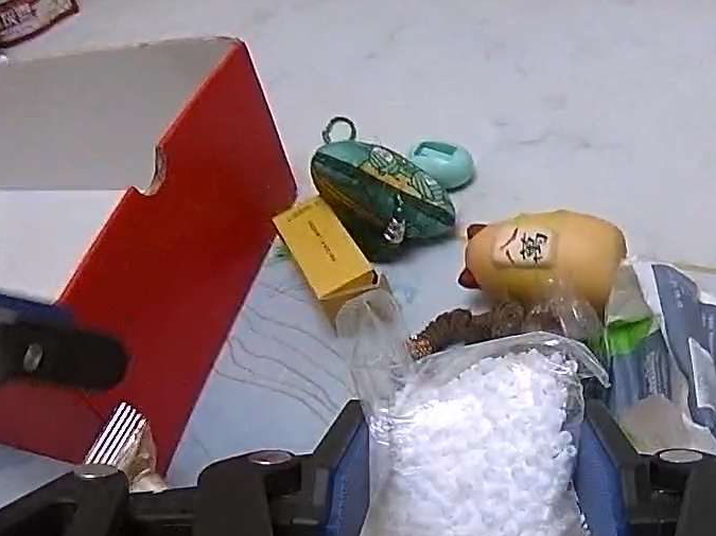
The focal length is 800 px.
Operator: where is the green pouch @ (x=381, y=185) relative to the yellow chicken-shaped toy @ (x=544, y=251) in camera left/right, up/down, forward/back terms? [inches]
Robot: Left: 3.0 in, up: 1.2 in and forward: 2.0 in
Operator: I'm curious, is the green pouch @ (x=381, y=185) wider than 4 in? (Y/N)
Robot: N
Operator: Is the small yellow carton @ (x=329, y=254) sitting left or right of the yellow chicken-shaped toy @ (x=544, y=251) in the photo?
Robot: Left
